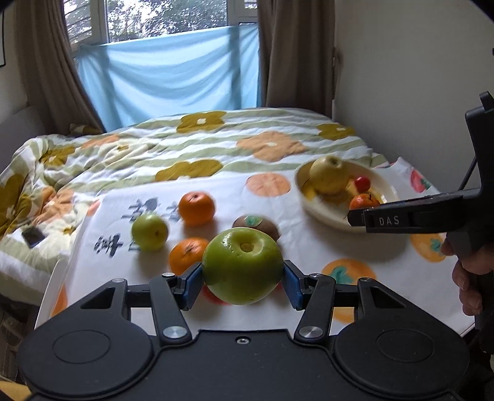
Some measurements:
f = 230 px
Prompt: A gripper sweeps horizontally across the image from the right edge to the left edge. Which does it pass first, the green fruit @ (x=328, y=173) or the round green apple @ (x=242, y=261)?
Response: The green fruit

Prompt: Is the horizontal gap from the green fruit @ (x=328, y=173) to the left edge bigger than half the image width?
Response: Yes

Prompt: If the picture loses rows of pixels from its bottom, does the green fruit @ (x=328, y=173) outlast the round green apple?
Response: Yes

